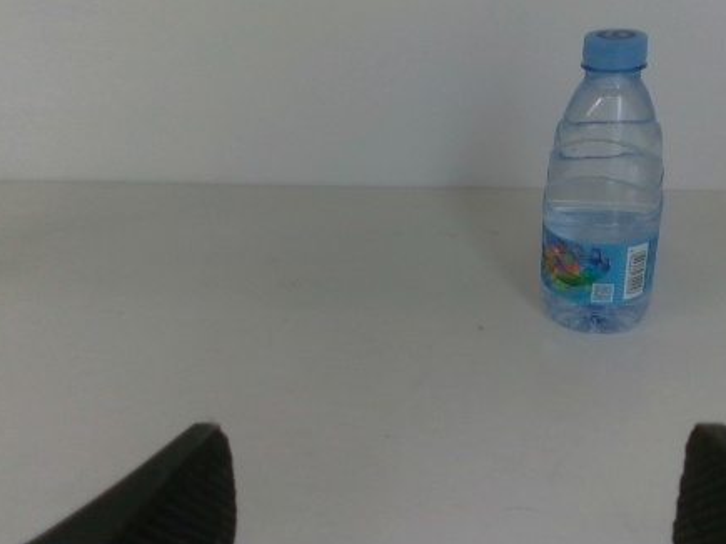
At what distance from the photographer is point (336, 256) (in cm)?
54.9

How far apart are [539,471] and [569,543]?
43mm

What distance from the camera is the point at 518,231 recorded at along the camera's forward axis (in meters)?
0.57

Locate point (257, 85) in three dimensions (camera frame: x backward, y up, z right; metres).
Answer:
(-0.641, 0.156, -0.087)

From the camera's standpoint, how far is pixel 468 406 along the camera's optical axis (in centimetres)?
39.1

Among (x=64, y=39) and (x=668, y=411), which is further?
(x=64, y=39)

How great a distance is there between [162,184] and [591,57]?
0.43 metres

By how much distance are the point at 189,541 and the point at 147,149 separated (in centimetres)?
62.8

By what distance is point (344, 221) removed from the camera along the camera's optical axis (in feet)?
1.97

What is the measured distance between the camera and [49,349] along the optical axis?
464mm

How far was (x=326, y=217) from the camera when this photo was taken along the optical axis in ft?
2.00

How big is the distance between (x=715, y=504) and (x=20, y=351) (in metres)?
0.44

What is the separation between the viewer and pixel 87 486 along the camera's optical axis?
0.36m

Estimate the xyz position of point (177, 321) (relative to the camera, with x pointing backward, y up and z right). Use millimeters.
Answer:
(-484, -31, -115)

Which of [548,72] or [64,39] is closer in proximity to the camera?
[548,72]

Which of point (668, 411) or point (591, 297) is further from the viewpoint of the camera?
point (591, 297)

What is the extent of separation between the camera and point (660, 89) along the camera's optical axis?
580mm

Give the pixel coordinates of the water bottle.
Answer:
(603,191)
